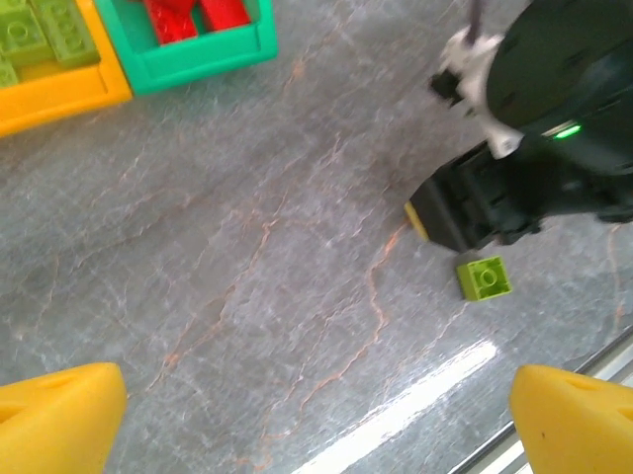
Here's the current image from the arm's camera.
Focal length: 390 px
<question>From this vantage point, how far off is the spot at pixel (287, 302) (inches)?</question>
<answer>12.2</answer>
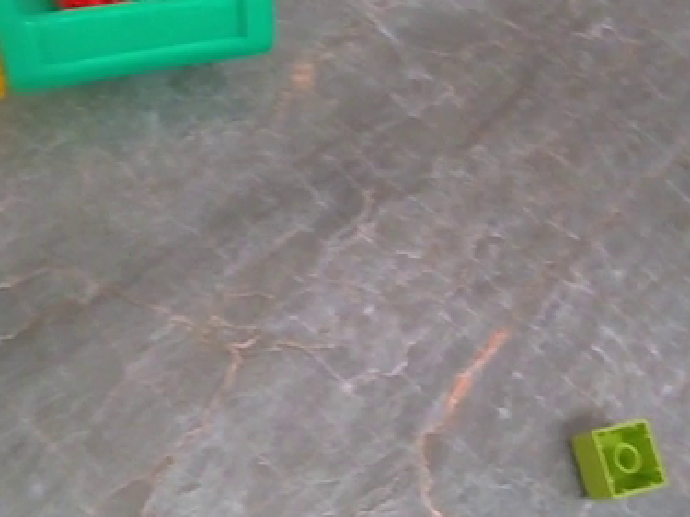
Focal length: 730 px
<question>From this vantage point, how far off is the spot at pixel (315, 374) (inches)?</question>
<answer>12.8</answer>
